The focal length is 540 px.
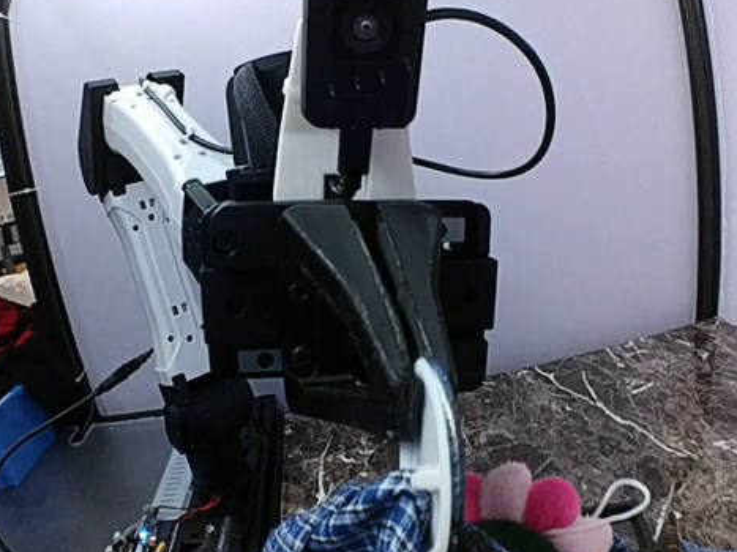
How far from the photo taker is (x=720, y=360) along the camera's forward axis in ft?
2.092

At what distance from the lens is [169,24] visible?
24.30 inches

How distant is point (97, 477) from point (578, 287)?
72.0cm

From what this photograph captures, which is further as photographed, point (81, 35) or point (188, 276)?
point (81, 35)

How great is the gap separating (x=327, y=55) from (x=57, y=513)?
0.606m

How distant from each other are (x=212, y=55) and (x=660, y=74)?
2.142 ft

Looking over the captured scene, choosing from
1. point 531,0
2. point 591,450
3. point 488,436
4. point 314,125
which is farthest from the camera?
point 531,0

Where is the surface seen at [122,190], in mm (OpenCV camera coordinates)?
(-230, -81, 466)

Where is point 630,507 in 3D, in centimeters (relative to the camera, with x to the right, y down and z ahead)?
(23.3, 20.3, 41.1)

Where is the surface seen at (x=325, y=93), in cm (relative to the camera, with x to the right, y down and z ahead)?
(-1.2, -5.4, 15.5)

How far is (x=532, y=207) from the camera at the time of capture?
735mm

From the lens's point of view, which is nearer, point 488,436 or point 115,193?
point 115,193

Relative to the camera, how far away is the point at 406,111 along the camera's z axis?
0.527 feet

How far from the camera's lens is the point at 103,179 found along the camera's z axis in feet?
1.498

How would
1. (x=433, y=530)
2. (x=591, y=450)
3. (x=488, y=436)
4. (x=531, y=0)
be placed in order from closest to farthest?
(x=433, y=530) → (x=591, y=450) → (x=488, y=436) → (x=531, y=0)

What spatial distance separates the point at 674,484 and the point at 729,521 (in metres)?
0.073

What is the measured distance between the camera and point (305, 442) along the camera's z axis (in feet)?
2.072

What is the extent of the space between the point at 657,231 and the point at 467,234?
0.716 metres

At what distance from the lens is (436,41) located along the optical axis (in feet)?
2.173

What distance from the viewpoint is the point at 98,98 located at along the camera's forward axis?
0.413 metres

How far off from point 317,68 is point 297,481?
495 mm

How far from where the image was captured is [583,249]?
2.492 ft

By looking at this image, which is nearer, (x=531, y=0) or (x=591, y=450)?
(x=591, y=450)
